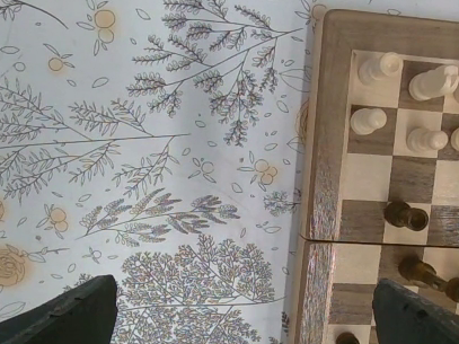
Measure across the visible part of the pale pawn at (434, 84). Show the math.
True size ≈ 1.6 cm
Edge pixels: (430, 70), (439, 96)
Apparent size = √((439 − 430)² + (96 − 70)²) = 28 px
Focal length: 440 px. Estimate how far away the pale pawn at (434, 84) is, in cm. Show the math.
Depth = focal length × true size ÷ apparent size = 440 × 1.6 ÷ 28 = 25.1 cm
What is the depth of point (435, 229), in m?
0.296
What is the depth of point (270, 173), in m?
0.305
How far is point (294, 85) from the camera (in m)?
0.296
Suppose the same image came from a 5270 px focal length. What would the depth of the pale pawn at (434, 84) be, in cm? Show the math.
Depth = focal length × true size ÷ apparent size = 5270 × 1.6 ÷ 28 = 301.1 cm
